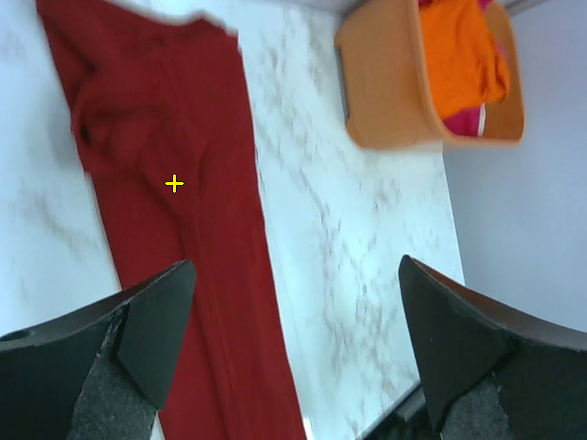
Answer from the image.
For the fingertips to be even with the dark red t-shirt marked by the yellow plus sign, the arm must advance 20 cm.
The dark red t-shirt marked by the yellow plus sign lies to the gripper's left.
